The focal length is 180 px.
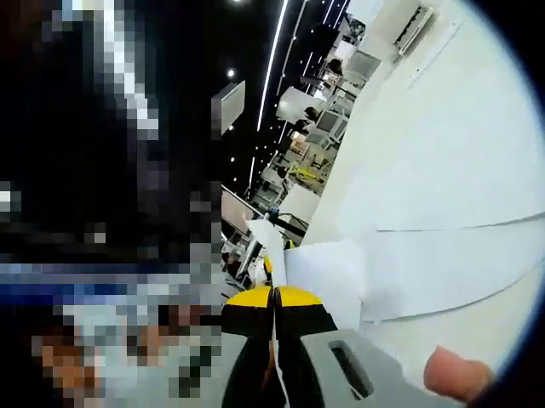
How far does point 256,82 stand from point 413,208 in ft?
15.620

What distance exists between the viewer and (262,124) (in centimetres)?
503.1

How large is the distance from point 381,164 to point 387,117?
16.3 cm

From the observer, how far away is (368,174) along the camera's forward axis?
331mm

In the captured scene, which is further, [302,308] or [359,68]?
[359,68]

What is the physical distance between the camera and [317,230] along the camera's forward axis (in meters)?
0.481

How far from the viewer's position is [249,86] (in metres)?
3.605

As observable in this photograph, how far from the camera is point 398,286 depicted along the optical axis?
0.425ft

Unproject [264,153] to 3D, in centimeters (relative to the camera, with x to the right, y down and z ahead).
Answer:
(-26.5, -156.2, 514.2)

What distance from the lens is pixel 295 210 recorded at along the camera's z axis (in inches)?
82.38

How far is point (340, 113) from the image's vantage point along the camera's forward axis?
2637 millimetres

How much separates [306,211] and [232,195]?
4.809 feet

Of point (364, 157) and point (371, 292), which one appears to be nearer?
point (371, 292)

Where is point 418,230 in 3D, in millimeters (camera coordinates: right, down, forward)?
(150, 26, 139)

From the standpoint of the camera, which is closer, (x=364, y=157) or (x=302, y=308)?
(x=302, y=308)

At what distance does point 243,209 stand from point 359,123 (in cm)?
59.7

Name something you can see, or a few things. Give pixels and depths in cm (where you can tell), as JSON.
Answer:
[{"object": "sheet", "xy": [328, 276]}, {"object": "table", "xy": [349, 191], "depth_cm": 39.4}]

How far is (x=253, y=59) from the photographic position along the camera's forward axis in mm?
2946
